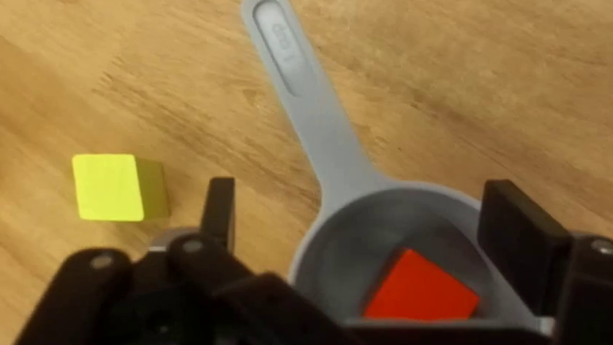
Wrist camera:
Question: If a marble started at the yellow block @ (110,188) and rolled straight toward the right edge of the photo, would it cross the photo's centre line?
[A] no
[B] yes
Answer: [B]

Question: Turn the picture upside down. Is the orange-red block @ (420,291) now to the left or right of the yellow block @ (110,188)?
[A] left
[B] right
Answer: [A]

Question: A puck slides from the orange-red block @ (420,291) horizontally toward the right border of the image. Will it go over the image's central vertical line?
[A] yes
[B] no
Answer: [B]

